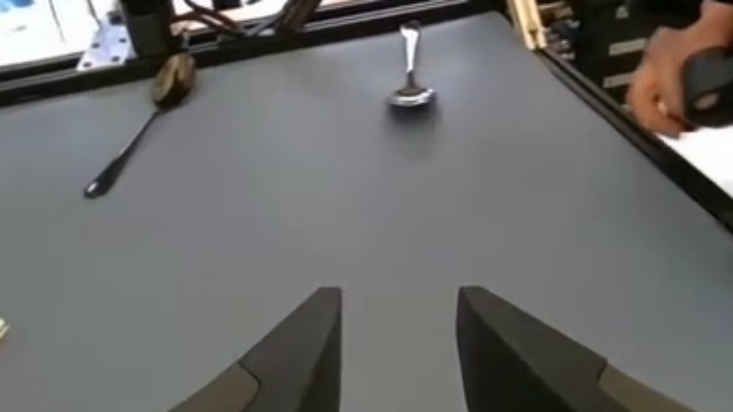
**farther from camera: the spot at pixel (372, 256) than the spot at pixel (405, 357)? (Y/N)**
Y

**farther from camera: the spot at pixel (110, 332) than the spot at pixel (474, 107)? (Y/N)**
N

**farther from camera: the spot at pixel (120, 202) than the spot at pixel (331, 69)? (Y/N)**
N

**How far is the spot at pixel (36, 151) from where the picture was taken?**
Around 0.52 metres

**For the log: distance between the spot at pixel (331, 69) and the spot at pixel (372, 256)?**
Around 0.27 metres

**What's the spatial distance between the spot at pixel (120, 202) and the spot at pixel (405, 357)?**
Around 0.26 metres

